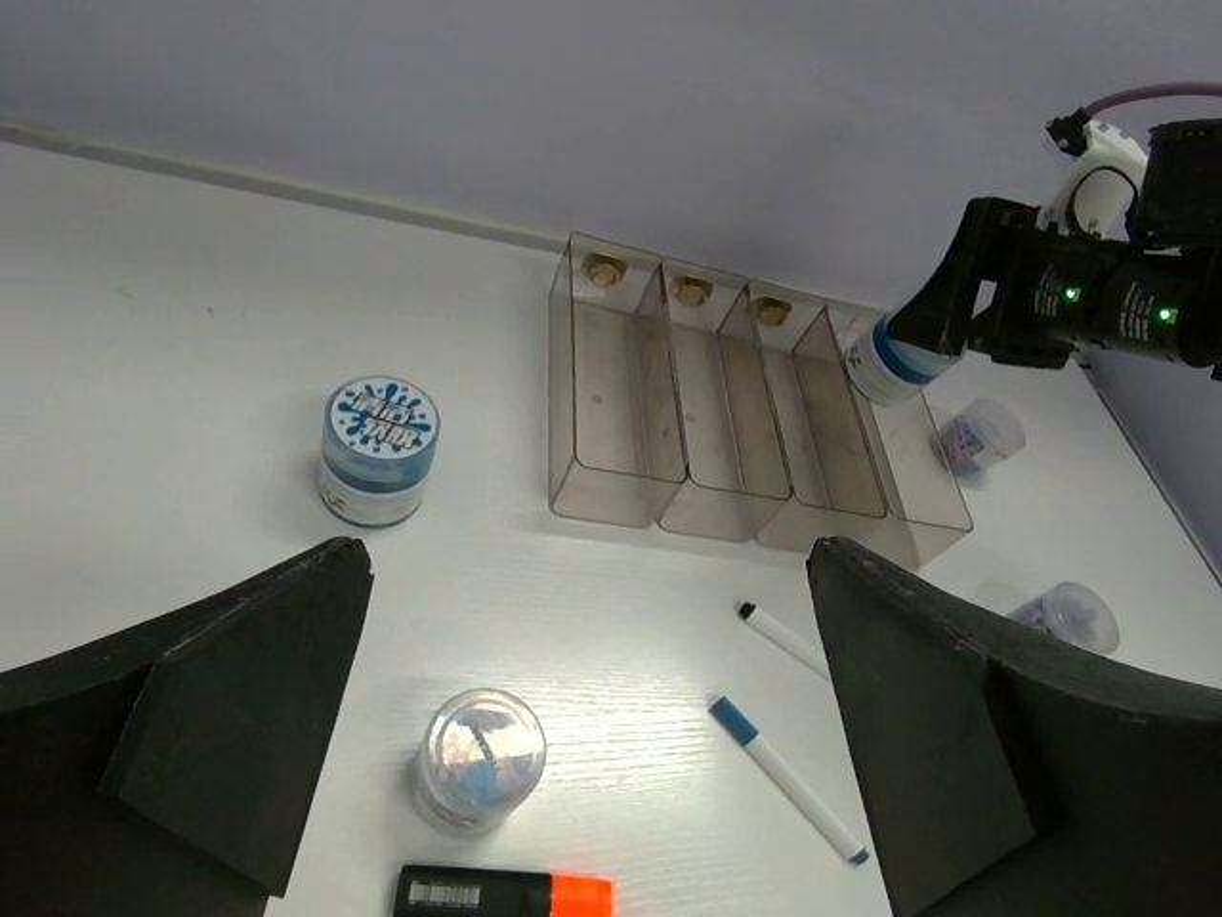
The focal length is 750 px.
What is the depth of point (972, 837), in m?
0.08
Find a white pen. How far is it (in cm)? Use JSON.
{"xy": [728, 715], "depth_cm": 45.9}
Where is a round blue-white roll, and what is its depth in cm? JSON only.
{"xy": [379, 421], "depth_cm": 41.9}
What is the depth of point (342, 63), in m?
0.56
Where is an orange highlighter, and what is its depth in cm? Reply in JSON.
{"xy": [430, 889], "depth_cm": 34.5}
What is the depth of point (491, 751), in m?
0.35
